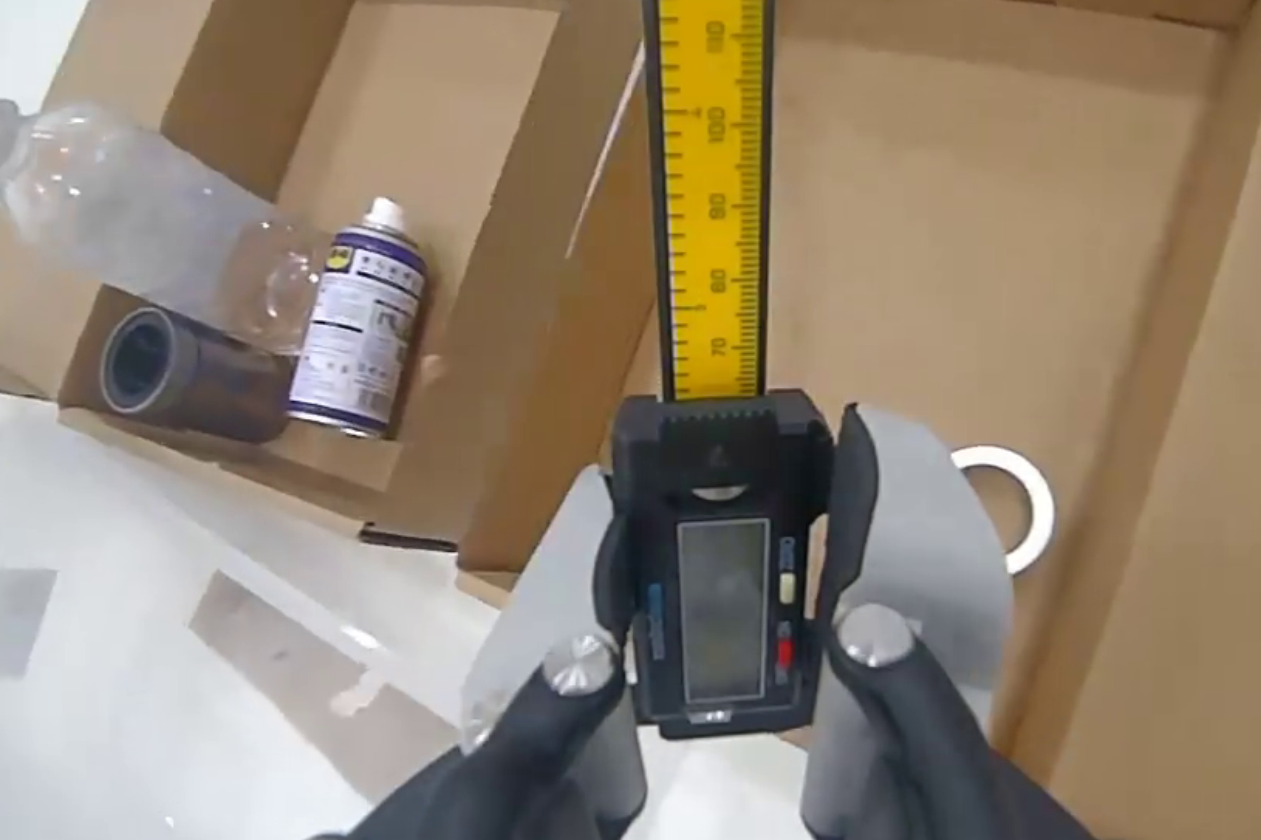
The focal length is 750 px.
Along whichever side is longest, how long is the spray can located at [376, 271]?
11.3 cm
